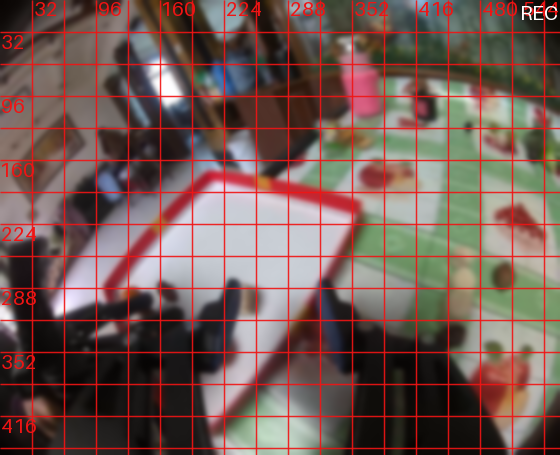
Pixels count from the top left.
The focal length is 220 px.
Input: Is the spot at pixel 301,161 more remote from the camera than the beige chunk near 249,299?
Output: yep
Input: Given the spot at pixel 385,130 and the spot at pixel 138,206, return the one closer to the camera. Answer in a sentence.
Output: In this photo, of the spot at pixel 385,130 and the spot at pixel 138,206, the one closer to the camera is the spot at pixel 385,130.
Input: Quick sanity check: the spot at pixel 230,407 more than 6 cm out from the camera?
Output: yep
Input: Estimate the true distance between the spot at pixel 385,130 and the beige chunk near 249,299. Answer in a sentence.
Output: The real-world distance between the spot at pixel 385,130 and the beige chunk near 249,299 is approximately 36.6 cm.
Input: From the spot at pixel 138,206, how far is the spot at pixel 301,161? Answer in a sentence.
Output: A string stretched from the spot at pixel 138,206 to the spot at pixel 301,161 would measure 311.8 cm.
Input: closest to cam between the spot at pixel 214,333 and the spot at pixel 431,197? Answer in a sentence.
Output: Between the spot at pixel 214,333 and the spot at pixel 431,197, the one closer to the camera is the spot at pixel 214,333.
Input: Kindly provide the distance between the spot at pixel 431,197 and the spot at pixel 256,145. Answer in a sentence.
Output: A string stretched from the spot at pixel 431,197 to the spot at pixel 256,145 would measure 171.2 cm.
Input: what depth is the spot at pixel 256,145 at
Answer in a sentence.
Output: Along the camera's viewing axis, the spot at pixel 256,145 is 172.9 cm out.
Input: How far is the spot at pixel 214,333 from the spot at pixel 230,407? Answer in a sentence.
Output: The direct distance between the spot at pixel 214,333 and the spot at pixel 230,407 works out to 9.2 cm.
